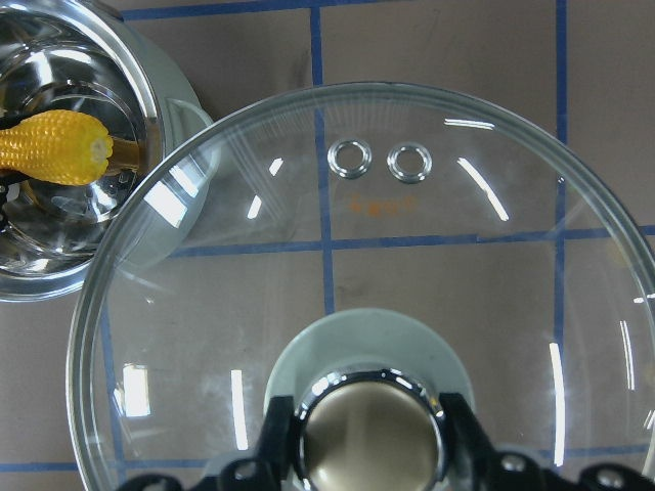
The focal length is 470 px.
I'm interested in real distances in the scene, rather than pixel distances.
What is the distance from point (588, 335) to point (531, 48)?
0.28 meters

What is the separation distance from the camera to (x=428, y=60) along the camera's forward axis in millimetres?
459

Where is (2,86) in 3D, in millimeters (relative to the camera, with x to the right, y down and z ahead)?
(-294, -139, 417)

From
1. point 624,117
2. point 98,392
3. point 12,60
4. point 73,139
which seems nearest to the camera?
point 98,392

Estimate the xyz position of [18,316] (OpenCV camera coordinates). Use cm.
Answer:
(-34.1, 8.1, 51.0)

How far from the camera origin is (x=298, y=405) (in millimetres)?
147

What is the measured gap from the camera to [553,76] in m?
0.46

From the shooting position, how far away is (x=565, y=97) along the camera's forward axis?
0.46 meters

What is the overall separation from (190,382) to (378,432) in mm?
135

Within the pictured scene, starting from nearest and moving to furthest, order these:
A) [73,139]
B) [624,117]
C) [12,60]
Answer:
[73,139]
[12,60]
[624,117]

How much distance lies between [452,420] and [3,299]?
1.228ft

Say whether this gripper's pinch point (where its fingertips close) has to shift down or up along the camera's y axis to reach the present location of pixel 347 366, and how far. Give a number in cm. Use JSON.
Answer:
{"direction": "up", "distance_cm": 2.1}

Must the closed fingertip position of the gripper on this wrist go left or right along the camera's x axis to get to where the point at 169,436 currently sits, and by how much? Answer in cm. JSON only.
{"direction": "left", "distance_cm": 8.9}

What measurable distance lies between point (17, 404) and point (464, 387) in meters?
0.55

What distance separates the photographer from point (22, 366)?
51.7 centimetres

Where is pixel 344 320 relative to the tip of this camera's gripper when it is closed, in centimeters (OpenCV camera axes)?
(-0.7, -3.2, 0.7)

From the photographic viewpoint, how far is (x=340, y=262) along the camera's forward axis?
1.570 ft

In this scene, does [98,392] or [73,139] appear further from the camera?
[73,139]

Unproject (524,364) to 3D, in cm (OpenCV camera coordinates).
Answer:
(19.3, 12.4, 47.7)

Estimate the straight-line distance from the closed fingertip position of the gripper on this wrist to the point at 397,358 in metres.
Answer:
0.02

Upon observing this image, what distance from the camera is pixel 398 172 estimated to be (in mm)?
239

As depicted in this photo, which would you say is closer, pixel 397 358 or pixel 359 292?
pixel 397 358

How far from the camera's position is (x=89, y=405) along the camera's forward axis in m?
0.20

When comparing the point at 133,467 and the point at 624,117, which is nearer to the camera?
the point at 133,467

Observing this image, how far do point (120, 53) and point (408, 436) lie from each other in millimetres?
331

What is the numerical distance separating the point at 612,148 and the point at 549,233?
0.11 meters

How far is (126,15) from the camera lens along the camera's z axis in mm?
465
